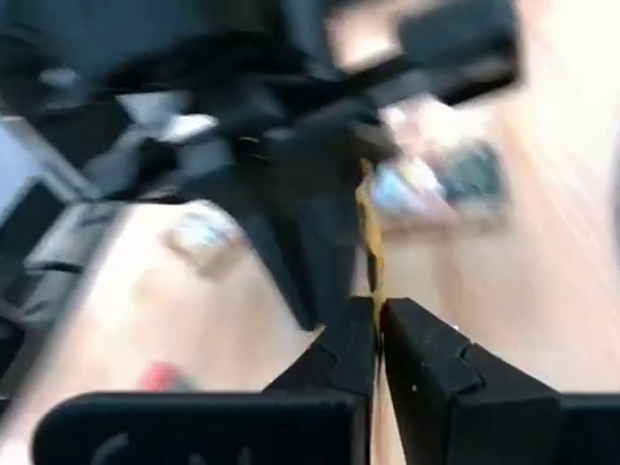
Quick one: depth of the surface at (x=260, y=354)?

18.8 centimetres or so.

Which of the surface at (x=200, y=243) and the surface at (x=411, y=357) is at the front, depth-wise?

I'd say the surface at (x=411, y=357).

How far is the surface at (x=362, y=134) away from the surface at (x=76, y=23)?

Close to 8.8 centimetres.

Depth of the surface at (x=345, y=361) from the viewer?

Approximately 6.7 centimetres.

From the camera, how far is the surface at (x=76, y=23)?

Maybe 11.3 centimetres.

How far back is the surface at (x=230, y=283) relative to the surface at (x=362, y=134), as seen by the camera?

Looks like 8.5 centimetres.

